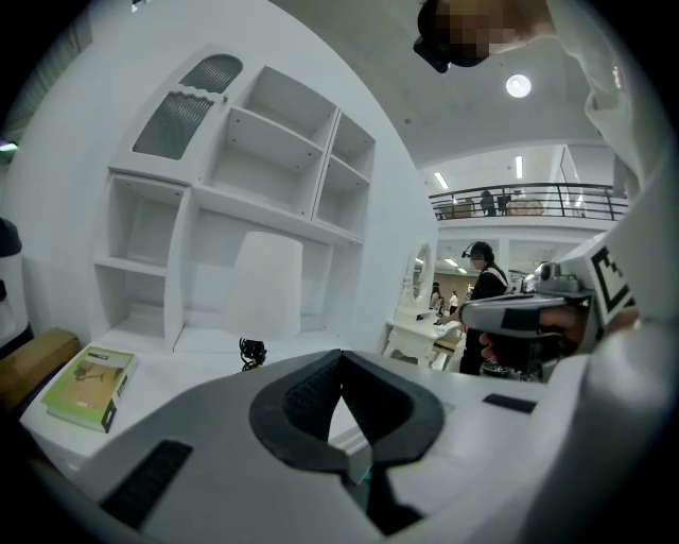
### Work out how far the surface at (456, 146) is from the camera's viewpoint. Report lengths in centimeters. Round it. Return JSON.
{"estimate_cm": 332}

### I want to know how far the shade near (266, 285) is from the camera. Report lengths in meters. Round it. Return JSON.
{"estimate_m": 0.25}

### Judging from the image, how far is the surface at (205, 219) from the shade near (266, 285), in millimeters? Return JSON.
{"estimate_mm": 587}

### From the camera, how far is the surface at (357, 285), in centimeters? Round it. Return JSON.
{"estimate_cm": 76}

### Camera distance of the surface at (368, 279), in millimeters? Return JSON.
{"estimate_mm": 1179}

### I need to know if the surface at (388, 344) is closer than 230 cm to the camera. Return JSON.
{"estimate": true}

